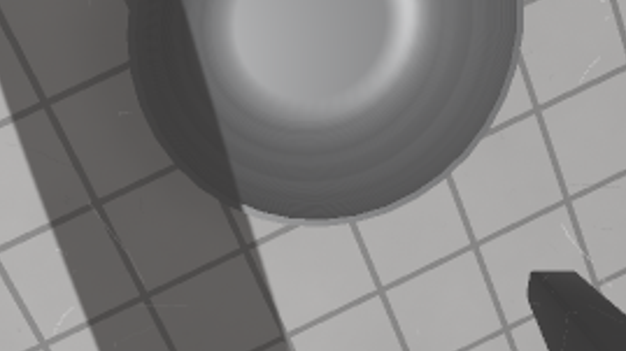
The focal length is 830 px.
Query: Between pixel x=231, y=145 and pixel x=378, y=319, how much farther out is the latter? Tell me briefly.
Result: Approximately 6.3 cm.
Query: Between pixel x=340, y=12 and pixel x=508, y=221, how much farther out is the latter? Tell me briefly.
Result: Approximately 5.8 cm.
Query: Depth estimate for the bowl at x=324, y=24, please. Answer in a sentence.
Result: It's 34.5 cm away.
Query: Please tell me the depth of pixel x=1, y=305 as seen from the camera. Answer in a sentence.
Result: Pixel x=1, y=305 sits about 35.0 cm away.
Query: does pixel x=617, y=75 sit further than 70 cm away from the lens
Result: No.
